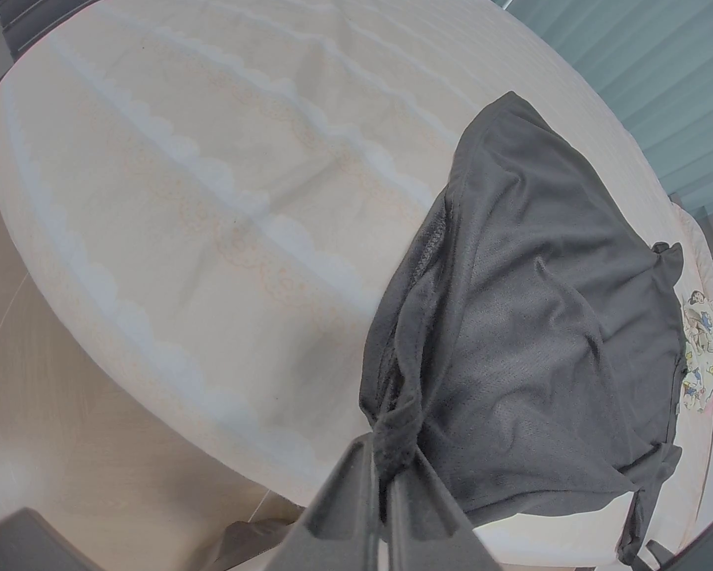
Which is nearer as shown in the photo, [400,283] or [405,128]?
[400,283]

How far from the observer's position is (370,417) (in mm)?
106

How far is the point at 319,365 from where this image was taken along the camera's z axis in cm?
11.0

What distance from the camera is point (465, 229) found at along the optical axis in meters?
0.14

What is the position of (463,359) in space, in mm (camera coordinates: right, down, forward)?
(55, 38, 122)

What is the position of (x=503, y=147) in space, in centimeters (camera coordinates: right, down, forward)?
(12.4, -12.3, 18.8)

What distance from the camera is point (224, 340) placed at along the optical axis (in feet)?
0.34

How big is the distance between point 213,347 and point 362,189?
0.364 ft

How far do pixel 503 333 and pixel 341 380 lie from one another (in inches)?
3.79

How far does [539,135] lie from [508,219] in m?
0.14

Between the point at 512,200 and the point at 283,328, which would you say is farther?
the point at 512,200

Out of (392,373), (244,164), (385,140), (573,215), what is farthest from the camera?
(573,215)

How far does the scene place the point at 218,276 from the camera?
0.359ft

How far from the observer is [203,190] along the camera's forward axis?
4.66 inches

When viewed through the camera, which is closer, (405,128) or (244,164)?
(244,164)

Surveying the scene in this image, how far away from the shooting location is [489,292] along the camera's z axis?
0.458 feet

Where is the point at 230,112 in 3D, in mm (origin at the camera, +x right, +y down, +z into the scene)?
(-79, -107, 136)

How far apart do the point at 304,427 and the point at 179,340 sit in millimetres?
65

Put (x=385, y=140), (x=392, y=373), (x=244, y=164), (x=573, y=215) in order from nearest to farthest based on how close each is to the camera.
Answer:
(x=392, y=373) → (x=244, y=164) → (x=385, y=140) → (x=573, y=215)

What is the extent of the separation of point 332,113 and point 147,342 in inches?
6.57

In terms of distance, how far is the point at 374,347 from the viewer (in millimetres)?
115

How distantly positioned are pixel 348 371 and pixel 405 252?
6.8 centimetres

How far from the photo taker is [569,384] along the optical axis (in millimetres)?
137
